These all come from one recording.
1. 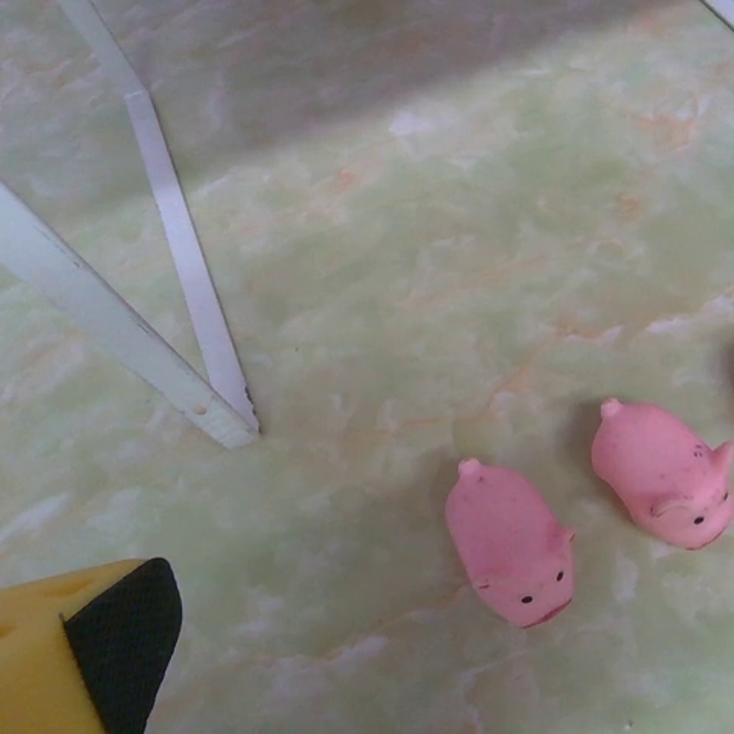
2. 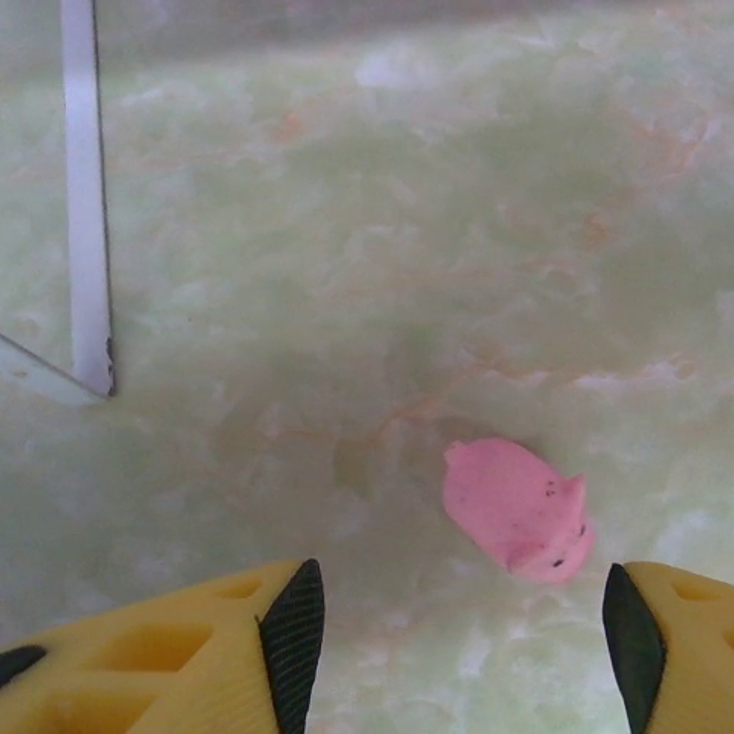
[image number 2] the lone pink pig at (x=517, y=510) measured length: 4.5cm.
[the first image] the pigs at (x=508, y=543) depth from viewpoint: 16.6cm.
